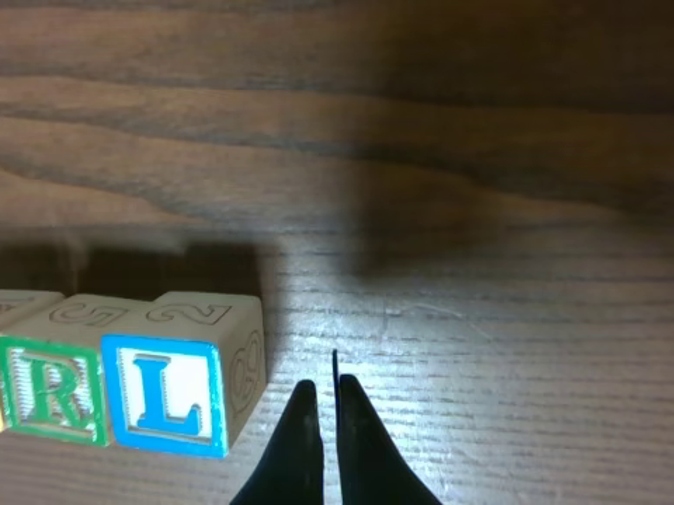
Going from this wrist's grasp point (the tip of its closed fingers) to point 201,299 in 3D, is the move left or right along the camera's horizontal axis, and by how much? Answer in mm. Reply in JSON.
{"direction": "left", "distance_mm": 32}

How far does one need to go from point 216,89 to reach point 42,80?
5.2 cm

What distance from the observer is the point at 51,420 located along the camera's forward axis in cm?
11.1

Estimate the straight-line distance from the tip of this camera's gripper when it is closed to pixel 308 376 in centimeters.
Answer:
3.6

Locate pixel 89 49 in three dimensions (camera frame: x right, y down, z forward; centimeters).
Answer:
(-6.6, -5.4, 11.8)

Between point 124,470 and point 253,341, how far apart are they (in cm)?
7.7

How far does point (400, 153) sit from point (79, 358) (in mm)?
92

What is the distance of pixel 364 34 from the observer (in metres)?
0.106

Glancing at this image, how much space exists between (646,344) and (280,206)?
0.096 metres

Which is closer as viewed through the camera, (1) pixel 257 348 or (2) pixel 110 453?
(1) pixel 257 348

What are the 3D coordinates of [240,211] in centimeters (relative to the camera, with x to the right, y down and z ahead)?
(-2.6, -1.1, 12.2)

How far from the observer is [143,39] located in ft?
0.376

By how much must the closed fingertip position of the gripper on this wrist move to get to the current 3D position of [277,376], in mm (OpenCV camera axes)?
(-13, 2, 37)

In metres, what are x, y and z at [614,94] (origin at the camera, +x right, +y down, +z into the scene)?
(0.060, -0.034, 0.101)

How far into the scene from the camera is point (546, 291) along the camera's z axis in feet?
0.374

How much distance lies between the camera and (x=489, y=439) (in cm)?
12.6

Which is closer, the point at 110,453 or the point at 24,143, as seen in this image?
the point at 24,143

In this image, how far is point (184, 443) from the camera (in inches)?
4.20

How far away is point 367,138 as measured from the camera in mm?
112

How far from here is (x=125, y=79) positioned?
0.118m

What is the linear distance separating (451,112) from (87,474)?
16.5 centimetres

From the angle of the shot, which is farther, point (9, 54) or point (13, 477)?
point (13, 477)

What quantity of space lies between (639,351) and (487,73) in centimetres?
7.6

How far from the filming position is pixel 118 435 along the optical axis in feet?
0.356

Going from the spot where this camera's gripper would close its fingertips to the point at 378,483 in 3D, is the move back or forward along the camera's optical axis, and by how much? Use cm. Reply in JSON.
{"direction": "back", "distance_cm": 3.7}
